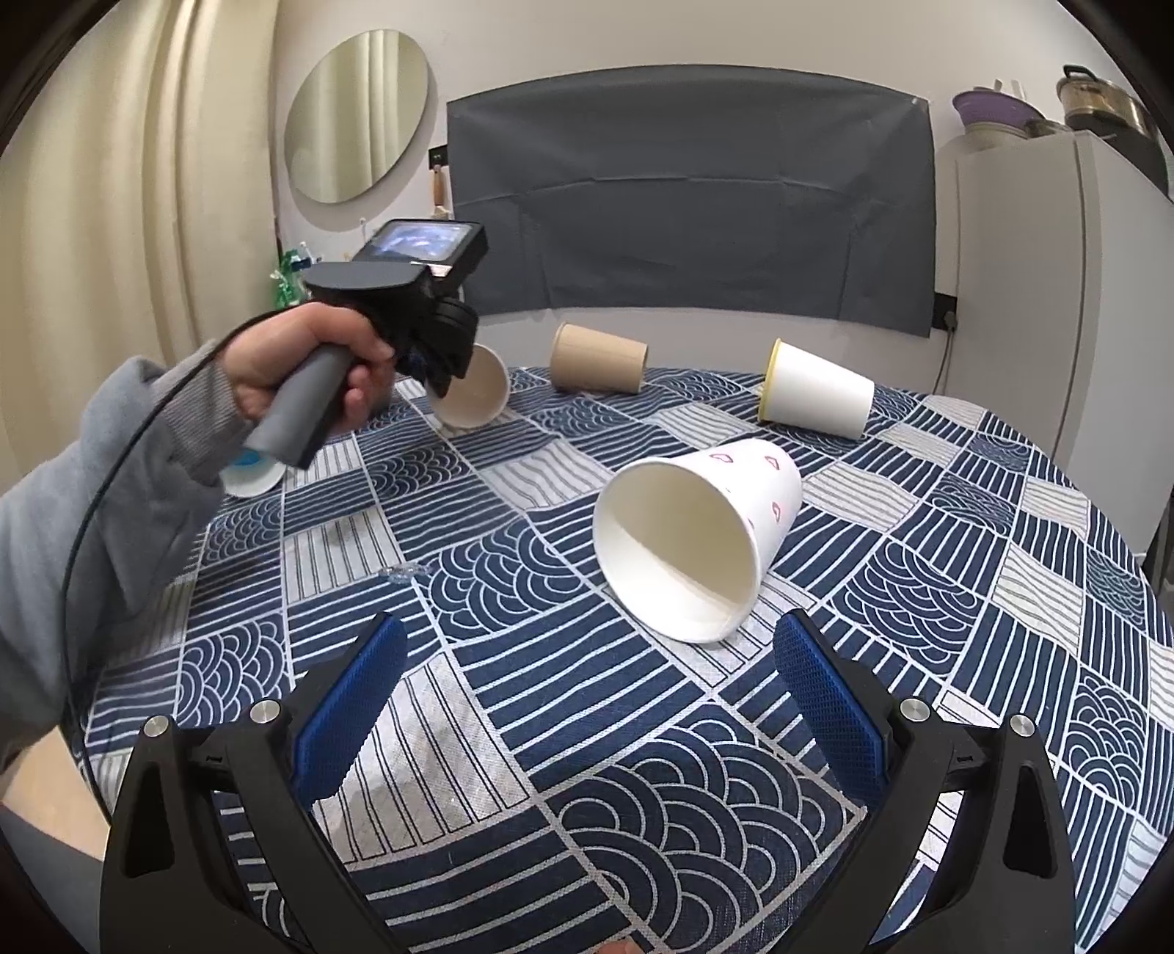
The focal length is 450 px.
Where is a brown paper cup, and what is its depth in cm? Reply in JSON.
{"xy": [588, 359], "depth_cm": 42.1}
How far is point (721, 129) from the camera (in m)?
0.71
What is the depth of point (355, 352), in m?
0.22
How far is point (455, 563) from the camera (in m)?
0.23
